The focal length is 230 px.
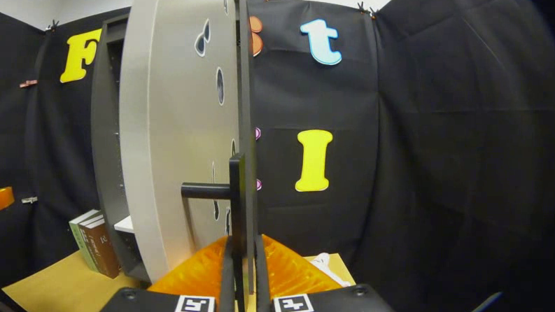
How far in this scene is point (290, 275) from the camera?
3.62 inches

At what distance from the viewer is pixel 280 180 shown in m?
0.962

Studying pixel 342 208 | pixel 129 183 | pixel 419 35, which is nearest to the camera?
pixel 129 183

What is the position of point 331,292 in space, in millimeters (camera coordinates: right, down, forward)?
(23, 60, 70)

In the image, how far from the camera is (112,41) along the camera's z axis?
353 millimetres

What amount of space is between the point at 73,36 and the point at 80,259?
1110mm

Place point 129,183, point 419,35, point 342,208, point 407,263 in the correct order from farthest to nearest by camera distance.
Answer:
point 342,208 > point 407,263 > point 419,35 > point 129,183

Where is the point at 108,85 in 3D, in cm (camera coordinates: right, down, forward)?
(-38.7, -18.0, 38.8)

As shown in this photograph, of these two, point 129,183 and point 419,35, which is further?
point 419,35

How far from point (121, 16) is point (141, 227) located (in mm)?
584

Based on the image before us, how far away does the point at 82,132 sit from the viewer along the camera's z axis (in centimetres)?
66.5

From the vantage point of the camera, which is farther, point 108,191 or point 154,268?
point 108,191

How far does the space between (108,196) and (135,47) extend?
524 mm

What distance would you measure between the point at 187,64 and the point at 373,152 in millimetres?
1063

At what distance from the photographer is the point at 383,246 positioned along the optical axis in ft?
3.099

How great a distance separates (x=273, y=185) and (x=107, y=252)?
0.713 metres

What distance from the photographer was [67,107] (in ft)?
2.020

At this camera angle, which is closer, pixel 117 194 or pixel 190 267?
pixel 190 267

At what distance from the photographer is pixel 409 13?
0.655m

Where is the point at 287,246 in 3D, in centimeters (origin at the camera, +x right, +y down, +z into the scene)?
(6.6, 50.4, 102.3)

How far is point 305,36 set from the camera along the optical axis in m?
0.892

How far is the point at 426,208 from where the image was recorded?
0.723 meters

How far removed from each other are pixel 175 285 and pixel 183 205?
53 mm
